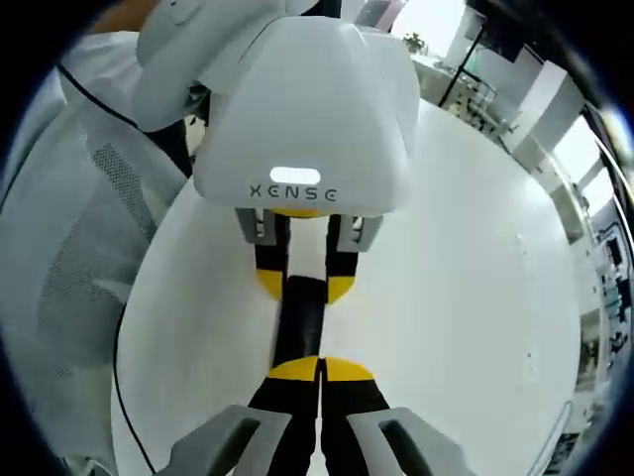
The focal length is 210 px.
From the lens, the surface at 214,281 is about 19.0 cm away.
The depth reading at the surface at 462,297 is 21.5 cm.
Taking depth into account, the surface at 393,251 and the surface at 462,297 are 11.2 cm apart.
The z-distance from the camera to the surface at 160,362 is 14.7 cm.
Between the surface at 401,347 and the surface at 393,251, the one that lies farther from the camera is the surface at 393,251.
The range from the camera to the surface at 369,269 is 21.5 cm.
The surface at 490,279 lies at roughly 23.2 cm from the camera.
